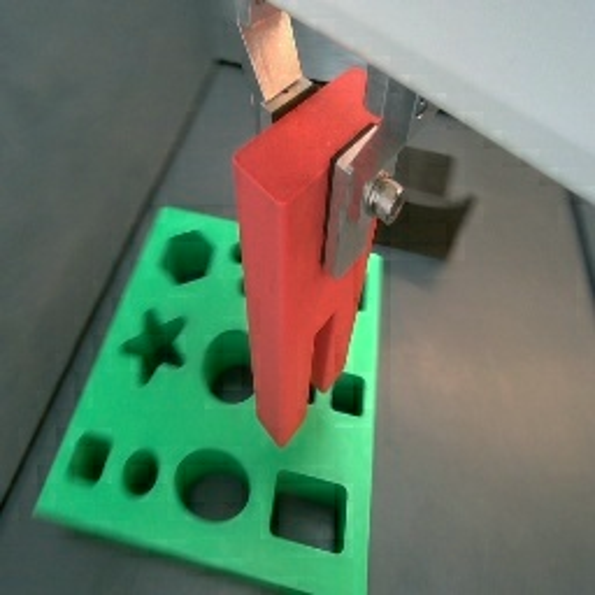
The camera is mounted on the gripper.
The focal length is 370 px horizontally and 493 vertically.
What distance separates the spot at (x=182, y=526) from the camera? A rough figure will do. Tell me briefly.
Somewhere near 0.25 metres.

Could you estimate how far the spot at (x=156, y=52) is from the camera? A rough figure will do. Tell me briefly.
0.46 metres, roughly.

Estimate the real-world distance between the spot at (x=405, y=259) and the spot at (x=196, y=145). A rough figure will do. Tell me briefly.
0.30 metres or so.

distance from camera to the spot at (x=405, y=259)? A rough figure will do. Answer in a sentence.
It's roughly 0.43 metres from the lens.

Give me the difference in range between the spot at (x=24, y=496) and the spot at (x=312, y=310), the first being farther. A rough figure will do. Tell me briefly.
0.13 metres behind.

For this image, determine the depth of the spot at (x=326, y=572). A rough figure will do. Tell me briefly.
Estimated at 0.24 metres.

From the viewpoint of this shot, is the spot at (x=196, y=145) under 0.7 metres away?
Yes

